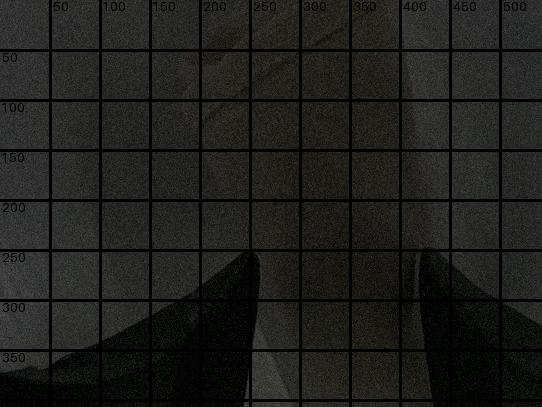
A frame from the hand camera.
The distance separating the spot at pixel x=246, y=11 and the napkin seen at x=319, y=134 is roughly 4.0 centimetres.
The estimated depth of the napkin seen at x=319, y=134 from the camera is 13.1 centimetres.
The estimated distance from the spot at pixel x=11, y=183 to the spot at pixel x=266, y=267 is 6.9 centimetres.
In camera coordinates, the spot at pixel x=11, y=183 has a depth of 14.4 centimetres.
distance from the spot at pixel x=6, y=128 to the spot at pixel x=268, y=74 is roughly 6.8 centimetres
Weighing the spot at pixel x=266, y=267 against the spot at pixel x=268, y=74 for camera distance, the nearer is the spot at pixel x=268, y=74.
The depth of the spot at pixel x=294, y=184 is 13.5 centimetres.
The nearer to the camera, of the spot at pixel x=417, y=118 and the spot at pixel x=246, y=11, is the spot at pixel x=246, y=11.
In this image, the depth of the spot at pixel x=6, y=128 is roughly 14.1 centimetres.
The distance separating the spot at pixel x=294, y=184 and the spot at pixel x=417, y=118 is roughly 6.5 centimetres.
